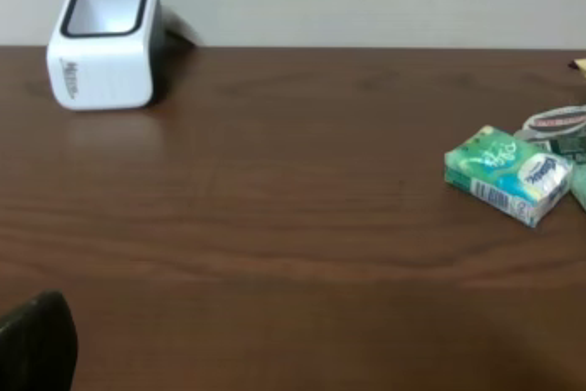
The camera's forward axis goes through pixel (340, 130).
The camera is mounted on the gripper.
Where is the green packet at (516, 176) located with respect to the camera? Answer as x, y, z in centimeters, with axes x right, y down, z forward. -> 11.8, 3.0, 36.5
